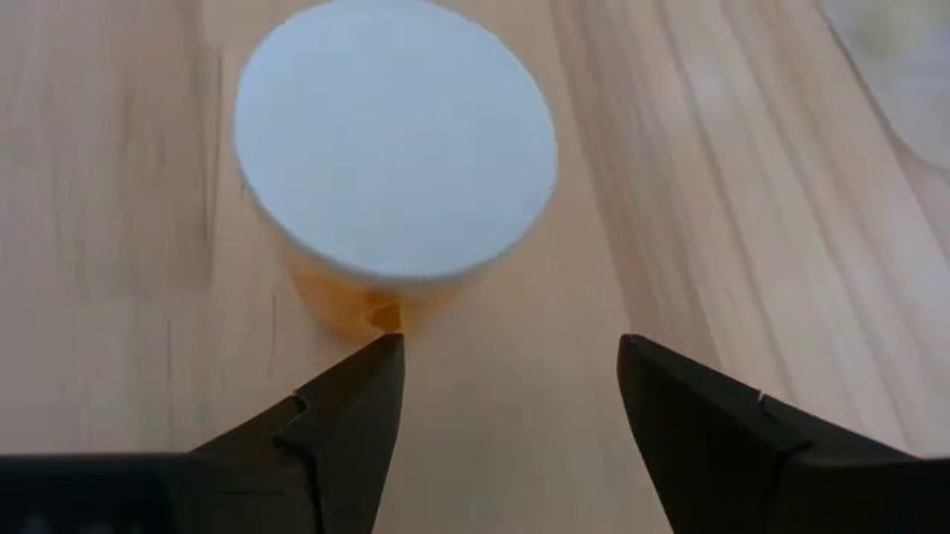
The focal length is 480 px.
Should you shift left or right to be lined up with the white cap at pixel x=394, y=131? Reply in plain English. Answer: Measured against the claw, the white cap at pixel x=394, y=131 lies left.
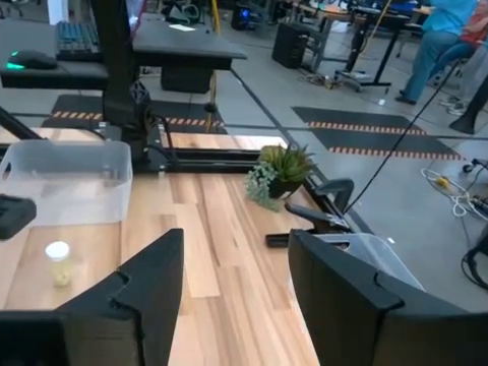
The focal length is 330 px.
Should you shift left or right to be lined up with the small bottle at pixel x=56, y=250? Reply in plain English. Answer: Measured against the claw, the small bottle at pixel x=56, y=250 lies left.
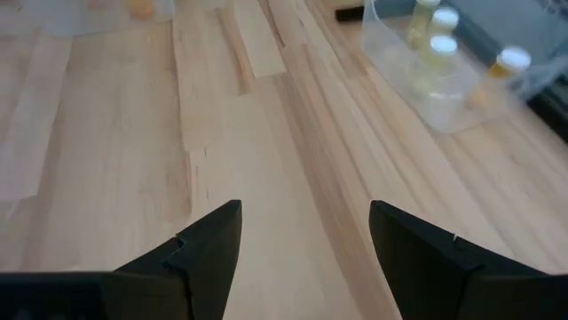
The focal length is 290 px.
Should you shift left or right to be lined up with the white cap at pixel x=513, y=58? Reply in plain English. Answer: Measured against the claw, the white cap at pixel x=513, y=58 lies right.
